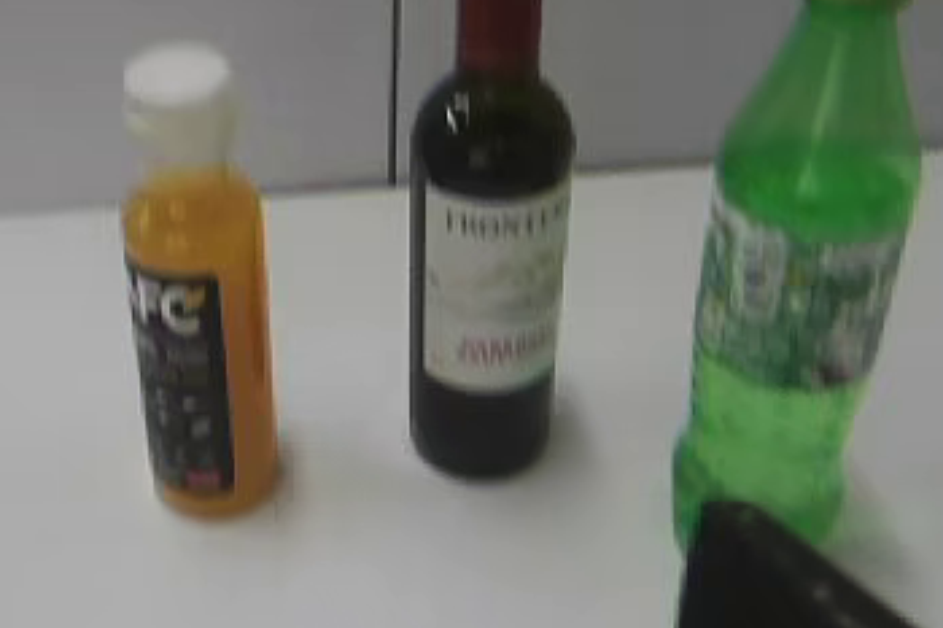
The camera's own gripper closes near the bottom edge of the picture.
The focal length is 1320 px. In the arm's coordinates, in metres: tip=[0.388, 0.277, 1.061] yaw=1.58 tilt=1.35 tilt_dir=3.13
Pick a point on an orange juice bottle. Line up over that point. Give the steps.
Orange juice bottle: pixel (195, 216)
Going straight down, the gripper lands: below the image
Error right in the image ≈ -0.029 m
Error up in the image ≈ 0.323 m
Image right, in the arm's axes = (cos(yaw), sin(yaw)) = (cos(1.58), sin(1.58)) = (-0.009, 1.000)
Image up, in the arm's axes = (-sin(yaw), cos(yaw)) = (-1.000, -0.009)
Move = error right × image right + error up × image up = -0.029 × (-0.009, 1.000) + 0.323 × (-1.000, -0.009) = (-0.323, -0.032) m
Target = tip + move = (0.388, 0.277) + (-0.323, -0.032) = (0.065, 0.245) m
Distance to move = √((-0.323)² + (-0.032)²) = 0.325 m
Already lined up (within 0.02 m)? 0.325 ≥ 0.02, so no
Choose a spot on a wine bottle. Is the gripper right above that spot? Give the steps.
Wine bottle: pixel (494, 138)
Going straight down, the gripper lands: below the image
Error right in the image ≈ 0.076 m
Error up in the image ≈ 0.330 m
Image right, in the arm's axes = (cos(yaw), sin(yaw)) = (cos(1.58), sin(1.58)) = (-0.009, 1.000)
Image up, in the arm's axes = (-sin(yaw), cos(yaw)) = (-1.000, -0.009)
Move = error right × image right + error up × image up = 0.076 × (-0.009, 1.000) + 0.330 × (-1.000, -0.009) = (-0.331, 0.073) m
Target = tip + move = (0.388, 0.277) + (-0.331, 0.073) = (0.057, 0.350) m
Distance to move = √((-0.331)² + 0.073²) = 0.339 m
Lined up (within 0.02 m)? 0.339 ≥ 0.02, so no
